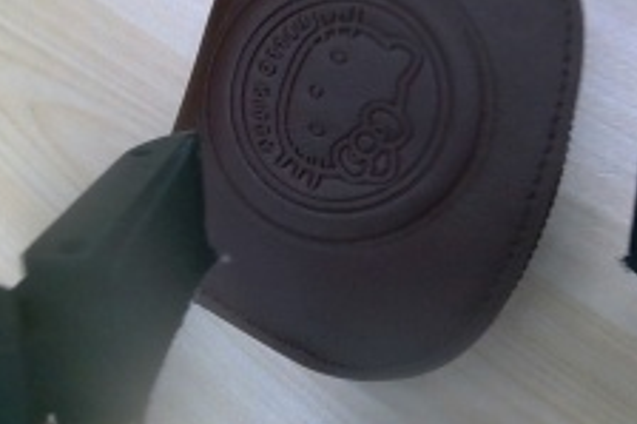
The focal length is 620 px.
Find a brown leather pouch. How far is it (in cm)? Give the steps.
Position in the image: (379, 101)
Edges: (194, 69), (555, 180)
Apparent size = √((555 - 194)² + (180 - 69)²) = 378 px
True size ≈ 8.4 cm
Distance = focal length × true size / apparent size = 620 × 8.4 / 378 = 13.8 cm
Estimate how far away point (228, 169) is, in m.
0.14
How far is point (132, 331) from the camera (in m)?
0.07
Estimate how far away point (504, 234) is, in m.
0.13
